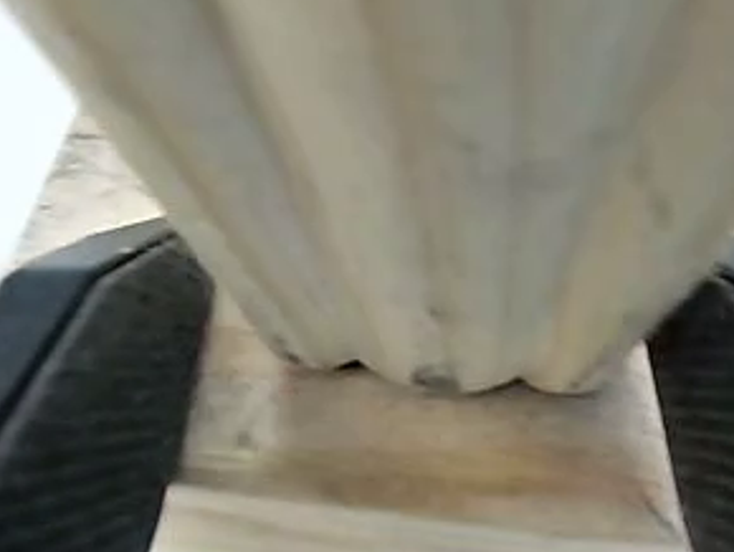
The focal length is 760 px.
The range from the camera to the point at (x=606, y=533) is 0.09 meters.
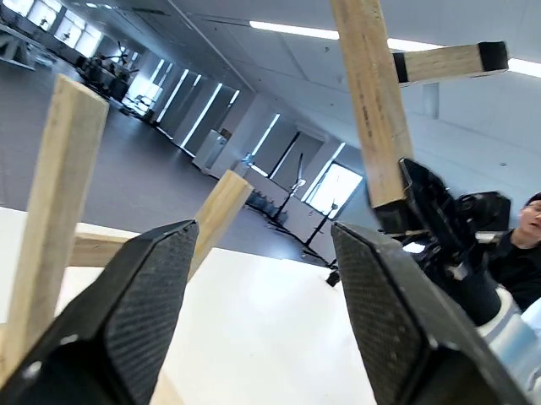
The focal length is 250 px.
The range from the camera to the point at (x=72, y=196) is 0.16 meters.
